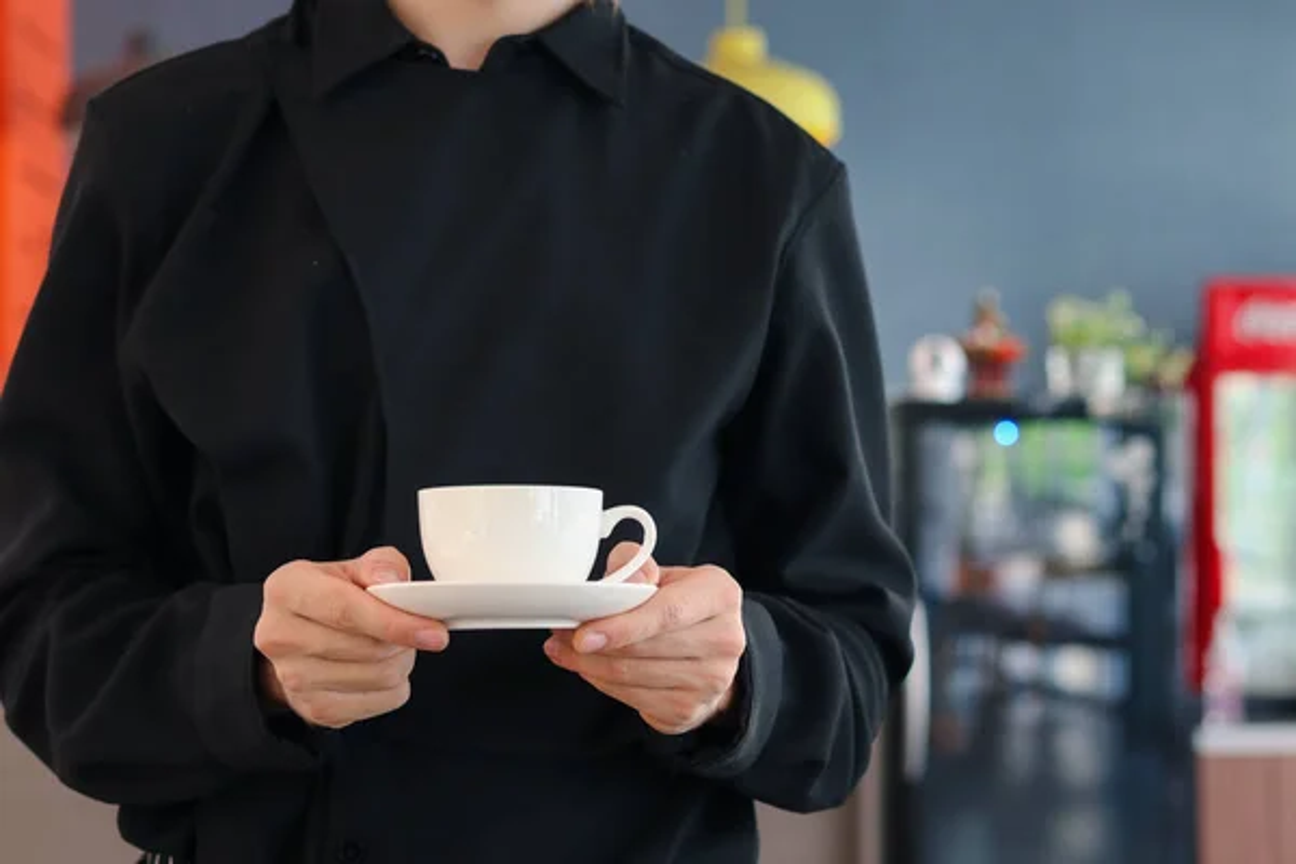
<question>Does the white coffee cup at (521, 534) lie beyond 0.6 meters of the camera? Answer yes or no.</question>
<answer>yes</answer>
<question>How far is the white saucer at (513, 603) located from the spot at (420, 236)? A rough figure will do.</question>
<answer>approximately 0.4 meters</answer>
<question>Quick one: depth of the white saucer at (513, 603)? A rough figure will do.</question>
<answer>approximately 1.3 meters</answer>
